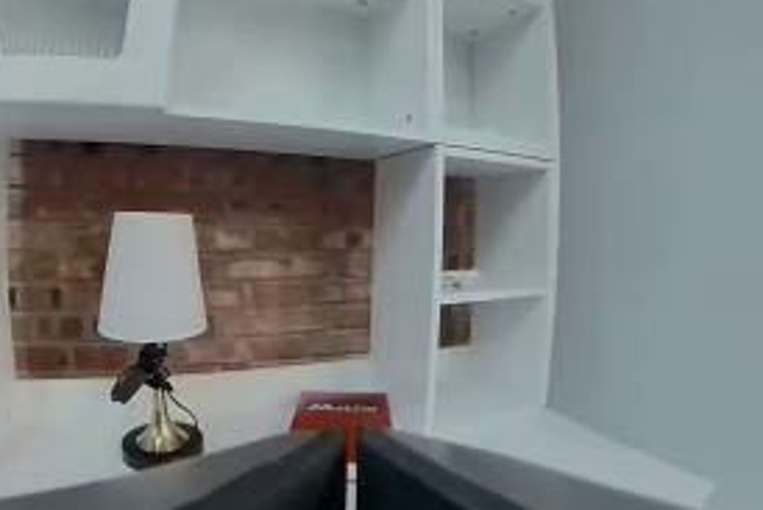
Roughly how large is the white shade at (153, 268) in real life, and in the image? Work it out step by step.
Real size ~ 17.1 cm
Edges: (153, 215), (153, 341)
Apparent size = 341 - 215 = 126 px
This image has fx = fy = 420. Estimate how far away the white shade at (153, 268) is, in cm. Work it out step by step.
Depth = focal length * real size / apparent size = 420 * 17.1 / 126 = 57.0 cm
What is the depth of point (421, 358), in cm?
68.6
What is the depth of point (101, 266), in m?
0.741
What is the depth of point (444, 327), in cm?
102.3
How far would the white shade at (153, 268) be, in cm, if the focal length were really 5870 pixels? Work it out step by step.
Depth = focal length * real size / apparent size = 5870 * 17.1 / 126 = 796.6 cm
